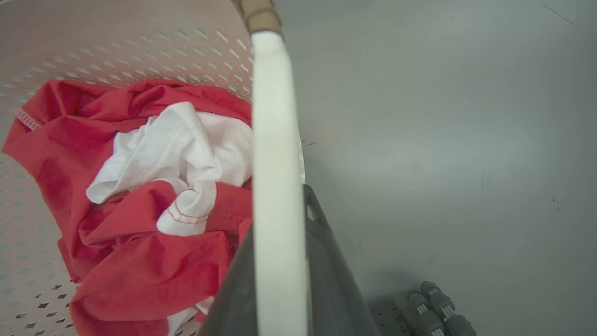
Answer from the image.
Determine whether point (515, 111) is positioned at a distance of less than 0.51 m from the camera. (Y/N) Y
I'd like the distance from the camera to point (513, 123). 0.278 m
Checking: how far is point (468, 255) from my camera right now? 0.304 m
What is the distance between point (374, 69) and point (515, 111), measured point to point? 0.184 m
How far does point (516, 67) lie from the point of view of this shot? 0.284 m
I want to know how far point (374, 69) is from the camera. 0.313 m
